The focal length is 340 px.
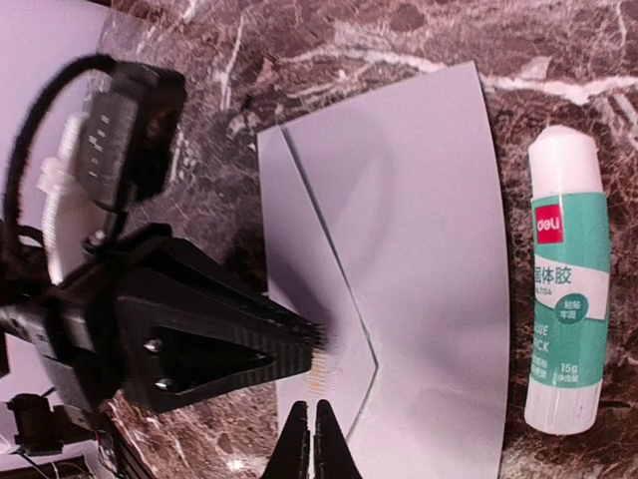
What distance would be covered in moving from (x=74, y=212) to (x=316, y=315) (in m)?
0.111

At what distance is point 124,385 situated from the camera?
129mm

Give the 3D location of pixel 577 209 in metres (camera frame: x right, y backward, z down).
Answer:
(0.067, -0.068, -0.008)

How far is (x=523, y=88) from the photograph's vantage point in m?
0.094

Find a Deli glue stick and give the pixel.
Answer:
(565, 319)

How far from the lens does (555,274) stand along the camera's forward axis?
0.236 feet

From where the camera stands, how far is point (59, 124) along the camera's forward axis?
1.580ft

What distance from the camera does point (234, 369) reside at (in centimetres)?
13.5

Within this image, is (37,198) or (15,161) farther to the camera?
(37,198)

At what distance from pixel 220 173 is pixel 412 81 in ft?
0.400

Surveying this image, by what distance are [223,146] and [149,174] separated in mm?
80

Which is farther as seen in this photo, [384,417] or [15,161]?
[384,417]

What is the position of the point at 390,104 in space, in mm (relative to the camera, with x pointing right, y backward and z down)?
(32, -126, -54)

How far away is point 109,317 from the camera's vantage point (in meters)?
0.110

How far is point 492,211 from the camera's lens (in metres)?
0.101

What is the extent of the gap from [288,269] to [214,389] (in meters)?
0.064

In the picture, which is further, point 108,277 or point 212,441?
point 212,441

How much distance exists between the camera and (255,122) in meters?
0.178
